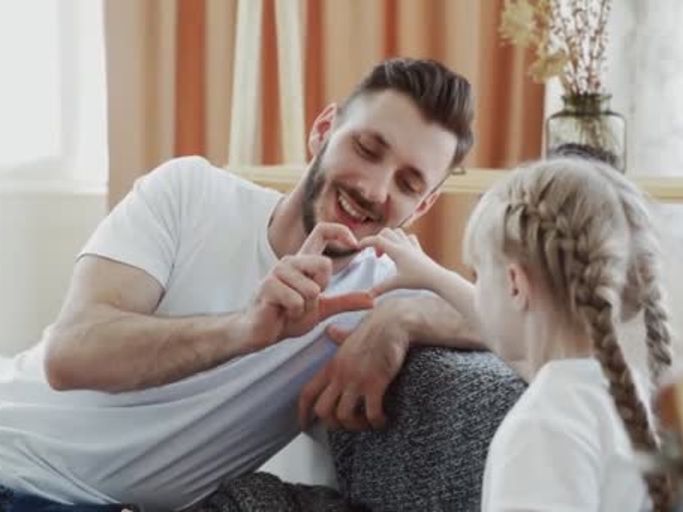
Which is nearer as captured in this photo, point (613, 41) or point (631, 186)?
point (631, 186)

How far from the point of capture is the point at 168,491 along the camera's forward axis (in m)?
1.59

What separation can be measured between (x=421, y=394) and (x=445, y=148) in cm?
36

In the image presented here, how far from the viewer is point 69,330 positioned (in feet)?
5.07

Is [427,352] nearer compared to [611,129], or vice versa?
[427,352]

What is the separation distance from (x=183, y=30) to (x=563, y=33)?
4.17ft

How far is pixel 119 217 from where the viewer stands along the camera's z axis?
64.7 inches

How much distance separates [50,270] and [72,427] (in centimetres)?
183

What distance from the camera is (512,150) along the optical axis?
2.67 m

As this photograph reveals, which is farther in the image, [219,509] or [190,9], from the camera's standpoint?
[190,9]

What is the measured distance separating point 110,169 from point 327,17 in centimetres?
72

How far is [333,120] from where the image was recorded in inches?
68.5

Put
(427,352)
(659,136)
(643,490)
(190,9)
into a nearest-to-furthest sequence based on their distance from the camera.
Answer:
(643,490) → (427,352) → (659,136) → (190,9)

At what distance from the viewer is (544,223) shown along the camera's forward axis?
1.02 meters

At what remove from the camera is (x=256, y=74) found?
9.28ft

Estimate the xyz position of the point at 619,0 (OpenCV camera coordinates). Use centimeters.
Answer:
(57, -53, 254)

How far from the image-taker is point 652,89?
8.32ft

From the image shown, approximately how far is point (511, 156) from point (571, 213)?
5.55 ft

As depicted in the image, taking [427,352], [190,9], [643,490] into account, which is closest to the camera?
[643,490]

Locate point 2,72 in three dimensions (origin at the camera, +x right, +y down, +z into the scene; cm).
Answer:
(-90, -48, 328)

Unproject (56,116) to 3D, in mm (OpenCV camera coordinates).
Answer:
(-765, -376, 3327)

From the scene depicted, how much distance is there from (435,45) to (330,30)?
0.26 m

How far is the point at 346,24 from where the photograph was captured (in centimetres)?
286
